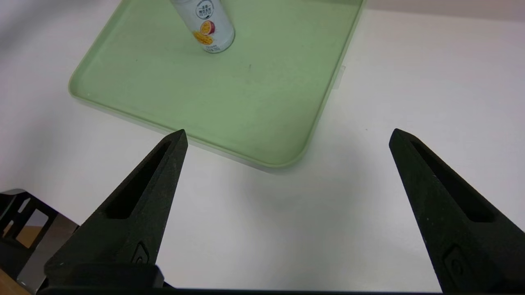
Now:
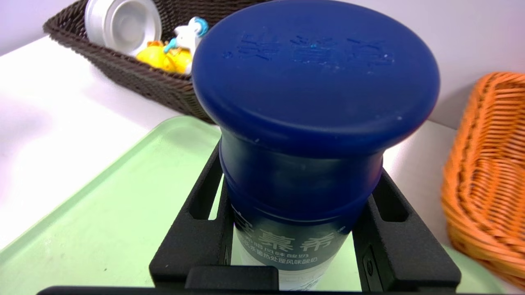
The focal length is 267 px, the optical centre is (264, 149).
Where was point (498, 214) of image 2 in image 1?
out of view
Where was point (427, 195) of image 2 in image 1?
out of view
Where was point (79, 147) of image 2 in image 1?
[91, 14]
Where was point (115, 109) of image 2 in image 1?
out of view
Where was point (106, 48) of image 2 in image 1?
out of view
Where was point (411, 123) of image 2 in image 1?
out of view
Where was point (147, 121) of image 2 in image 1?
out of view
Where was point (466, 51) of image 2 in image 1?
out of view
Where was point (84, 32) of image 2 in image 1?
out of view
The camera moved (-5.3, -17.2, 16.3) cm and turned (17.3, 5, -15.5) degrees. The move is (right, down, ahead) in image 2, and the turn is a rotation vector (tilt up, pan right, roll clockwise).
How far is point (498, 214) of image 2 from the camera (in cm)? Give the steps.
Match in image 1: out of view, so can't triangulate
Depth by eye ≈ 24.6 cm
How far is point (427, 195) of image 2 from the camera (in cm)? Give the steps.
Match in image 1: out of view, so can't triangulate
Depth by eye ≈ 27.2 cm
